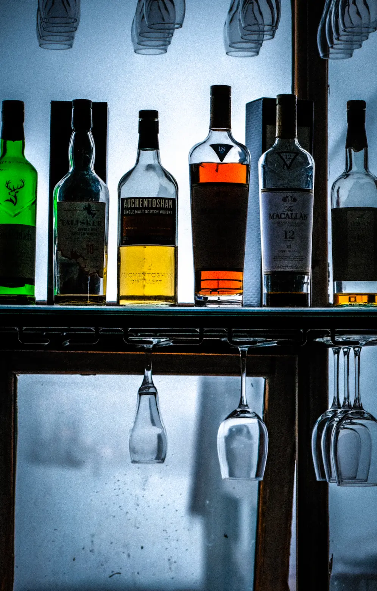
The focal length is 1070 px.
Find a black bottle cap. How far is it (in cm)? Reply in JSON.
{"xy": [356, 125], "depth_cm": 157.1}
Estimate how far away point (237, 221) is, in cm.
149.0
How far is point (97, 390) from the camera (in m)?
1.781
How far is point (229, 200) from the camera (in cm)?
148.6
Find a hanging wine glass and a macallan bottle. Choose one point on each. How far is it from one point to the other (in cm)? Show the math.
Hanging wine glass: at (242, 437), depth ≈ 147.4 cm
Macallan bottle: at (219, 206), depth ≈ 148.2 cm
Difference across the image ≈ 31.9 cm
Depth difference = 148.2 - 147.4 = 0.8 cm
Total distance = √(difference across the image² + depth difference²) = √(31.9² + 0.8²) = 31.9 cm
